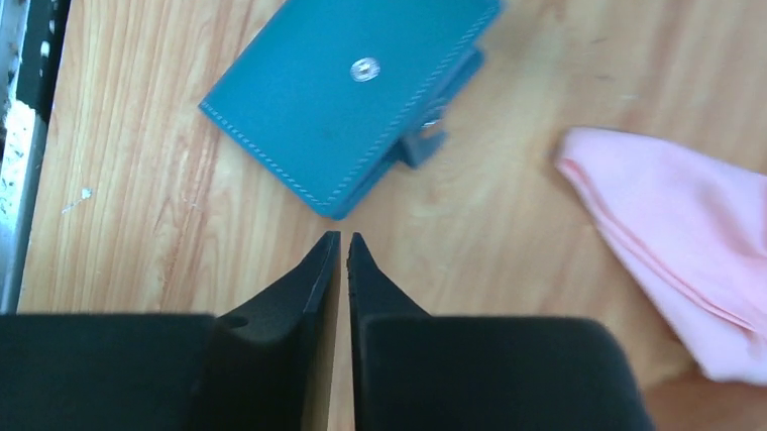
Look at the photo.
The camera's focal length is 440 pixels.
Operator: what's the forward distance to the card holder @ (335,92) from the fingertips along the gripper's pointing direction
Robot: Looking down the gripper's axis, the fingertips are behind the card holder @ (335,92) by 4.8 centimetres.
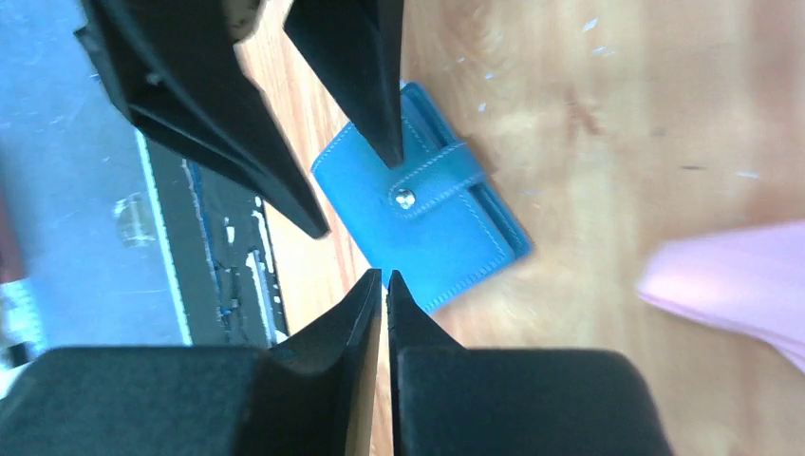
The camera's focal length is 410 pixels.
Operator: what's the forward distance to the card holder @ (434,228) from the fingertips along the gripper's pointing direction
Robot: Looking down the gripper's axis, the fingertips are behind the card holder @ (434,228) by 4.5 centimetres.
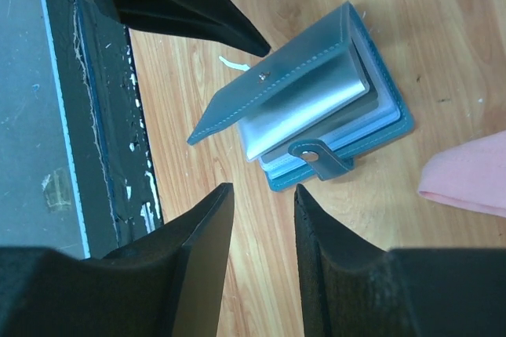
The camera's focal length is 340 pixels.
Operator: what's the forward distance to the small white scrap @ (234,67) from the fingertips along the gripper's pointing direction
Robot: Looking down the gripper's axis, the fingertips are behind the small white scrap @ (234,67) by 13.0 centimetres.
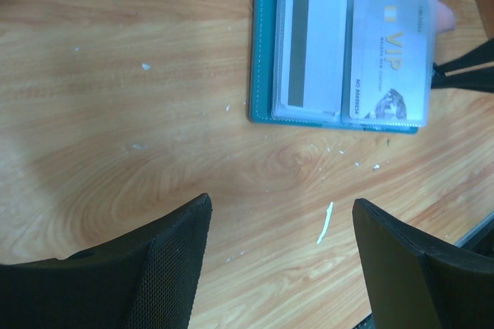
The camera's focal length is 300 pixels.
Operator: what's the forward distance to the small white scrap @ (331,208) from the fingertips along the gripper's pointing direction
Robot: Looking down the gripper's axis, the fingertips are behind the small white scrap @ (331,208) by 4.4 centimetres.
